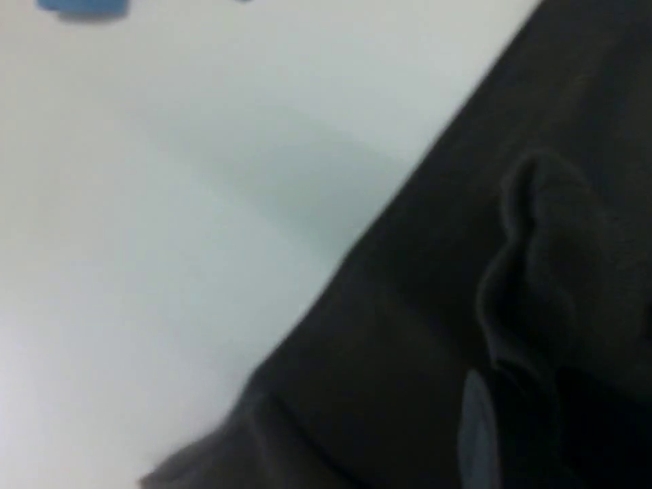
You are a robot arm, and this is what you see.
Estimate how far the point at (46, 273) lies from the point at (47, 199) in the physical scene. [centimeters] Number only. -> 4.1
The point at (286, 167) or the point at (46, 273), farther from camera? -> point at (46, 273)
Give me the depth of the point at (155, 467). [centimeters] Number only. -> 26.4
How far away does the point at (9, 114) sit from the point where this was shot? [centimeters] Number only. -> 36.7
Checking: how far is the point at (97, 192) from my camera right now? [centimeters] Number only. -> 31.0
